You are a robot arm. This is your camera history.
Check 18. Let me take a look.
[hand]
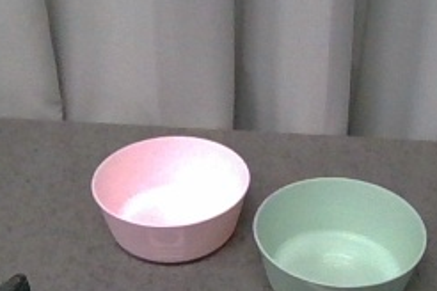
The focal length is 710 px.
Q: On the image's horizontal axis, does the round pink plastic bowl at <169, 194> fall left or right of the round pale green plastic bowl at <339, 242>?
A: left
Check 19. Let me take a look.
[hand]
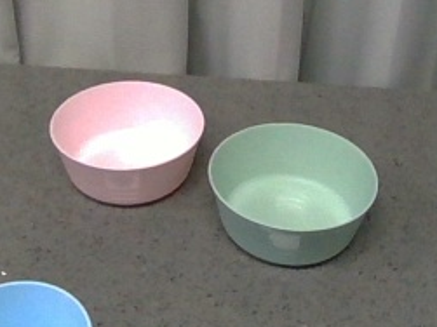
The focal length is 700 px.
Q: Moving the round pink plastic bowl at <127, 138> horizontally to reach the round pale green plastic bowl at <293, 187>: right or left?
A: right
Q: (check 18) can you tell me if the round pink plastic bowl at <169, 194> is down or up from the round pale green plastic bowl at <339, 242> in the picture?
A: up
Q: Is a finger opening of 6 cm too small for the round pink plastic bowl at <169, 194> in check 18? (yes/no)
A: yes
